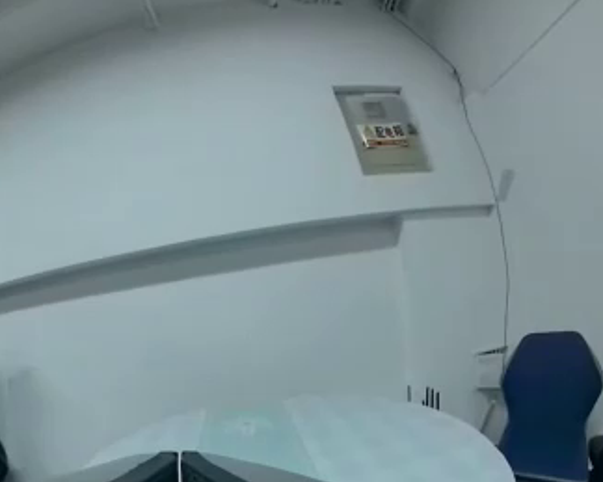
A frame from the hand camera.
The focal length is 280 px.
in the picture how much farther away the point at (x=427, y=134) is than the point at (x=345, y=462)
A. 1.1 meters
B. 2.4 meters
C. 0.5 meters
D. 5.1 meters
A
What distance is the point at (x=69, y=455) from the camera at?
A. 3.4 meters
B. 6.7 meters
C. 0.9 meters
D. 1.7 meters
C
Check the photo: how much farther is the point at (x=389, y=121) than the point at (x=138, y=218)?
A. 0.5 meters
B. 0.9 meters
A
